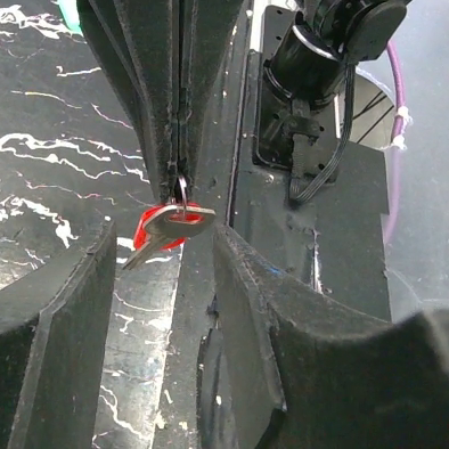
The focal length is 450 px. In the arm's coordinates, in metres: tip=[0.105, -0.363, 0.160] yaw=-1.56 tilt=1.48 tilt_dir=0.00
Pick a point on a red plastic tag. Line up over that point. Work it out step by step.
Red plastic tag: pixel (140, 235)
Going straight down, the gripper lands at: (117, 342)
Gap right in the image ≈ -0.005 m (as if seen from straight overhead; perspective puts the point's pixel right of the landing spot)
Gap up in the image ≈ 0.009 m
Image right, in the arm's axes = (cos(yaw), sin(yaw)) = (cos(-1.56), sin(-1.56)) = (0.011, -1.000)
Image up, in the arm's axes = (-sin(yaw), cos(yaw)) = (1.000, 0.011)
Move = gap right · image right + gap up · image up = -0.005 · (0.011, -1.000) + 0.009 · (1.000, 0.011) = (0.009, 0.005) m
New position = tip + move = (0.105, -0.363) + (0.009, 0.005) = (0.114, -0.358) m
Length of the move = √(0.009² + 0.005²) = 0.010 m
Lined up before the move (within 0.02 m)? 0.010 < 0.02, so yes
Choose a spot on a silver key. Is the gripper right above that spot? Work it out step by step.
Silver key: pixel (169, 226)
Going straight down, the gripper lands at: (117, 342)
Gap right in the image ≈ 0.004 m
Gap up in the image ≈ 0.007 m
Image right, in the arm's axes = (cos(yaw), sin(yaw)) = (cos(-1.56), sin(-1.56)) = (0.011, -1.000)
Image up, in the arm's axes = (-sin(yaw), cos(yaw)) = (1.000, 0.011)
Move = gap right · image right + gap up · image up = 0.004 · (0.011, -1.000) + 0.007 · (1.000, 0.011) = (0.007, -0.004) m
New position = tip + move = (0.105, -0.363) + (0.007, -0.004) = (0.112, -0.367) m
Length of the move = √(0.007² + (-0.004)²) = 0.008 m
Lined up (within 0.02 m)? 0.008 < 0.02, so yes
